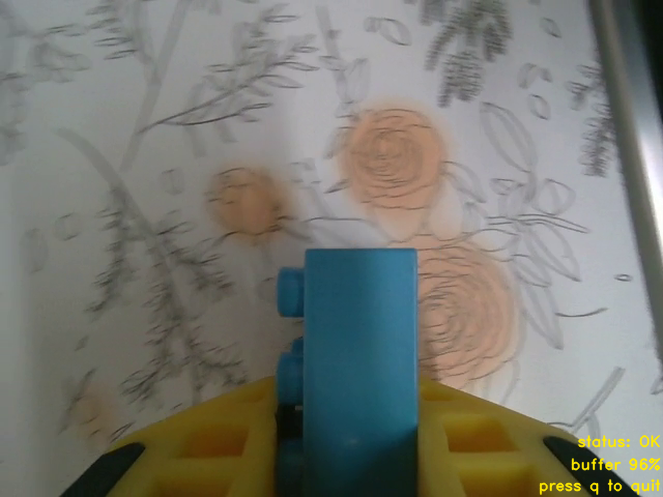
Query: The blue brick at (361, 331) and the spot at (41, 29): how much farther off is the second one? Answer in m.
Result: 0.040 m.
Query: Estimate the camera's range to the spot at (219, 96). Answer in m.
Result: 0.106 m.
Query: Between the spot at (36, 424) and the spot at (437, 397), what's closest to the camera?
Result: The spot at (437, 397).
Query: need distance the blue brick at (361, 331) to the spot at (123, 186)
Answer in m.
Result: 0.077 m.
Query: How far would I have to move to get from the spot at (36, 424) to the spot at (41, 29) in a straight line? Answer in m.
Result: 0.106 m.
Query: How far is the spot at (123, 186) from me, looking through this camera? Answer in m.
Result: 0.106 m.
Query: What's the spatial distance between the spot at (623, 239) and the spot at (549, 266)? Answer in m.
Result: 0.020 m.
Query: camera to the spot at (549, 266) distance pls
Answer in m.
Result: 0.100 m.
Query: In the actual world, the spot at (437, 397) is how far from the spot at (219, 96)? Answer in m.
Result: 0.090 m.
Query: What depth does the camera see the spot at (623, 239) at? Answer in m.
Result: 0.099 m.
